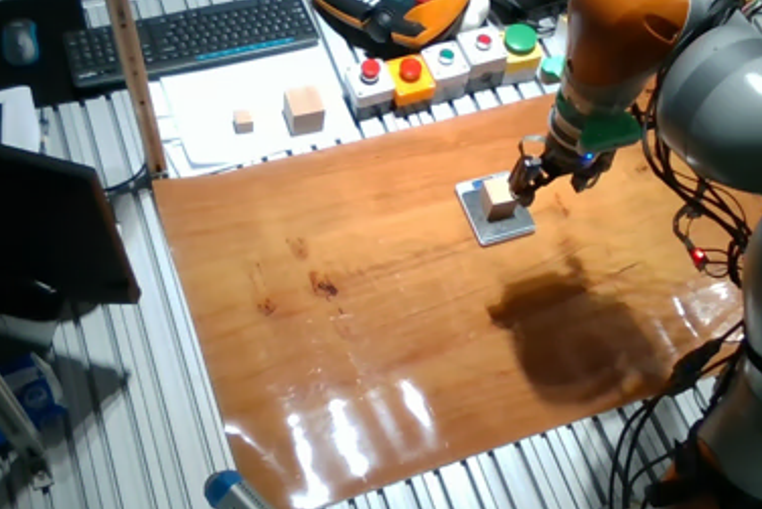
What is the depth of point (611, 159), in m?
1.282
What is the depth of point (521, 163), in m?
1.244
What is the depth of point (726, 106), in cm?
83.2
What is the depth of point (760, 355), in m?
0.826
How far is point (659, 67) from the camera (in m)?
1.020
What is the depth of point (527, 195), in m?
1.301
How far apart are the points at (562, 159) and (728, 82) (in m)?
0.388
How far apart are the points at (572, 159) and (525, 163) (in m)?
0.065
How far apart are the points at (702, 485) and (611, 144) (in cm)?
51.8
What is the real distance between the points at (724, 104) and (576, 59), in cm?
25.3
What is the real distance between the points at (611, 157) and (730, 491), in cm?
53.4
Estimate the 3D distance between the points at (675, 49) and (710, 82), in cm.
17.1
